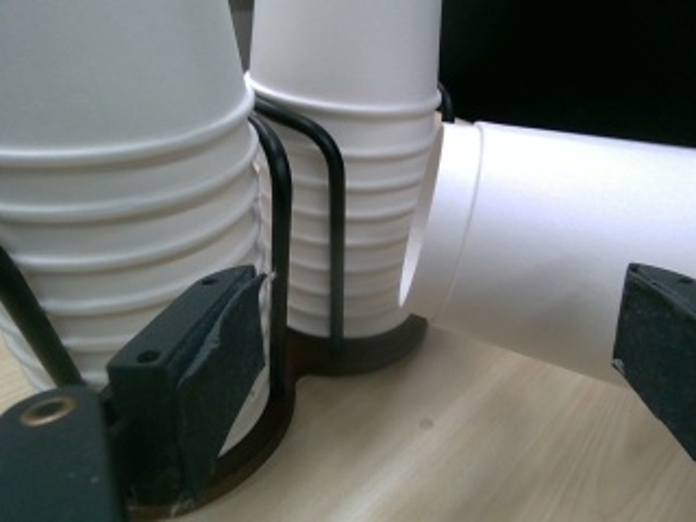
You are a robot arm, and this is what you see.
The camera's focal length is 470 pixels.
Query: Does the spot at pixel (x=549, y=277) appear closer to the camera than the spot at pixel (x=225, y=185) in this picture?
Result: yes
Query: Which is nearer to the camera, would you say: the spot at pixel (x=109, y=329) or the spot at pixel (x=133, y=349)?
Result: the spot at pixel (x=133, y=349)
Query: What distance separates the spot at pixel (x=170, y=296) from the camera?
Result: about 14.0 centimeters
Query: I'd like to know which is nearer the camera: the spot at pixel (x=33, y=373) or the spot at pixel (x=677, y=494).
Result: the spot at pixel (x=33, y=373)
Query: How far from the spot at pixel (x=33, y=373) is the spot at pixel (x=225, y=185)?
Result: about 8.7 centimeters
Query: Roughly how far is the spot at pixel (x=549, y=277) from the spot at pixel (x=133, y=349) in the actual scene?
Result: about 9.8 centimeters
